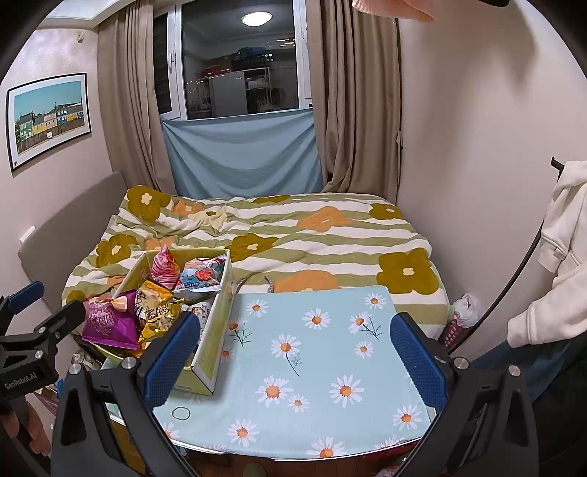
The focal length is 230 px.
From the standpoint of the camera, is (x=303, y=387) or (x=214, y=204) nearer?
(x=303, y=387)

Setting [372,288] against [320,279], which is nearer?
[372,288]

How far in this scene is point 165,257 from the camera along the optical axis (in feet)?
1.469

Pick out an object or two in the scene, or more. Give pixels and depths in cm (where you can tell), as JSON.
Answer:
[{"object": "white garment", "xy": [561, 250]}, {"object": "dark window", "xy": [239, 62]}, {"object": "bed", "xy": [294, 235], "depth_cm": 106.1}, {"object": "table", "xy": [323, 367], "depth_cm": 39.0}, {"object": "blue sheet", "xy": [242, 154], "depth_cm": 155.6}]

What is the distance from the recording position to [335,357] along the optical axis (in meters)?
0.406

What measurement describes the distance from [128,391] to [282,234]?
1.057m

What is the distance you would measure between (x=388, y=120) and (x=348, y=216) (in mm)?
791

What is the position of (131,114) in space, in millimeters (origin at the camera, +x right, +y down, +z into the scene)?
(-1142, -953, 1041)

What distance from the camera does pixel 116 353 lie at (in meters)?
0.292

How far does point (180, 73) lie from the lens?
3.679ft

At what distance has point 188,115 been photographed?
1.356m

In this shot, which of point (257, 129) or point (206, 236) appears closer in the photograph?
point (206, 236)

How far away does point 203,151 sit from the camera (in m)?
1.504

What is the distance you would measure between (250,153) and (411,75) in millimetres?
1278

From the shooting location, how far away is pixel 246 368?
39.3 cm

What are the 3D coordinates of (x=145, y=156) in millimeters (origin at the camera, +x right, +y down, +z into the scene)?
(-1081, -679, 1265)

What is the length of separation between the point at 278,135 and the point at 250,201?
0.559 m

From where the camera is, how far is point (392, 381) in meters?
0.344
